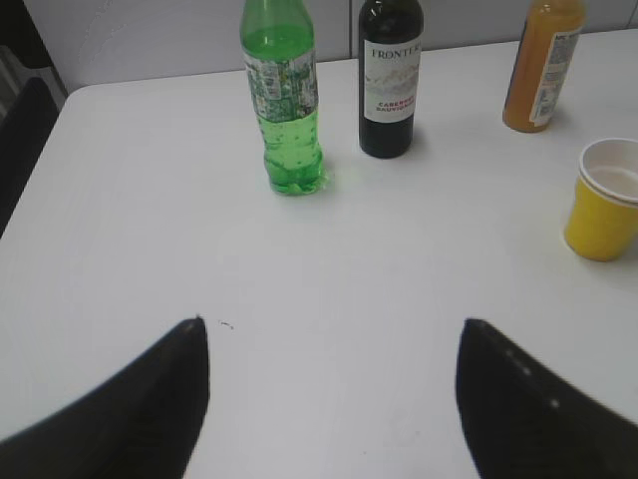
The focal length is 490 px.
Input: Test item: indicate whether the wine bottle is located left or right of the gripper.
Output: right
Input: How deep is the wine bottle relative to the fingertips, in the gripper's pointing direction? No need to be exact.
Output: about 38 cm
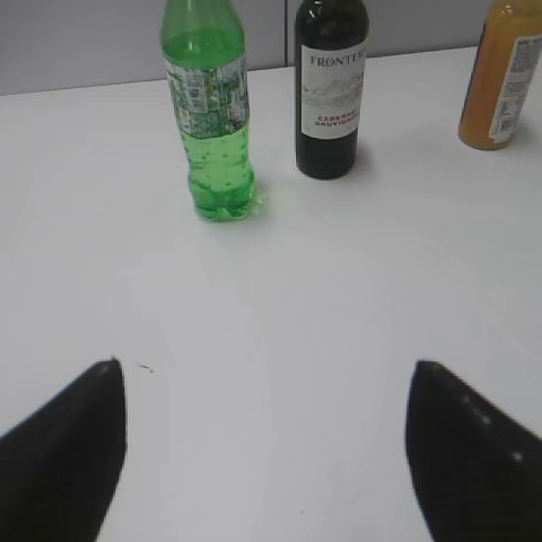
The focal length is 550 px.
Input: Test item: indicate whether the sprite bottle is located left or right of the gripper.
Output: left
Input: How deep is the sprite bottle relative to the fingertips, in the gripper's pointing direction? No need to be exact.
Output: about 34 cm
